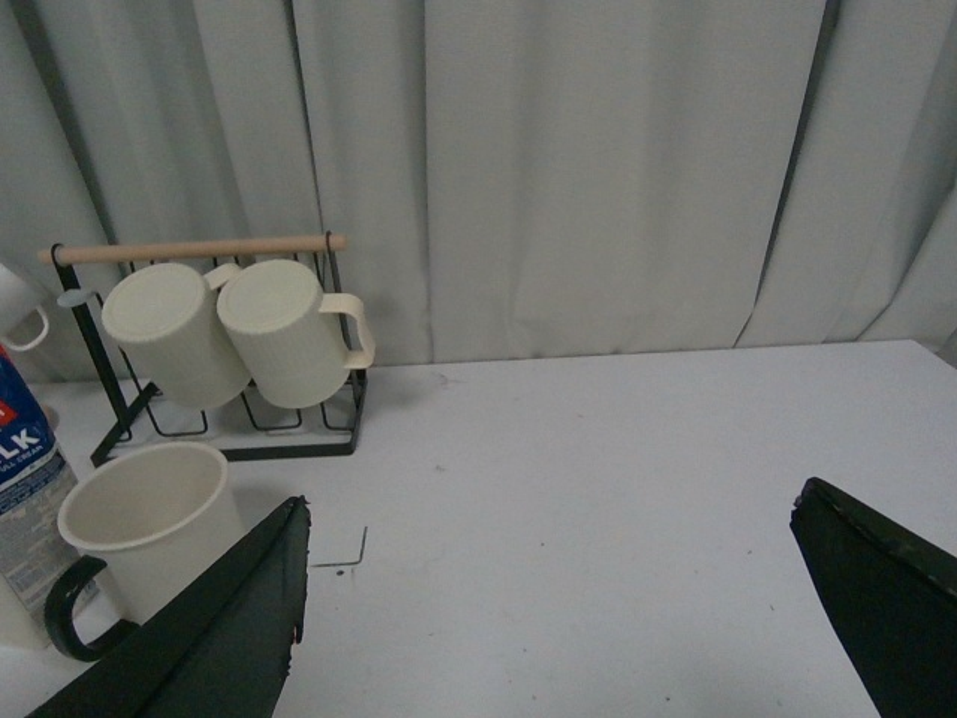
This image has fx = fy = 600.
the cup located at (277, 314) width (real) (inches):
3.6
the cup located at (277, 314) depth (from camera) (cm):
42.2
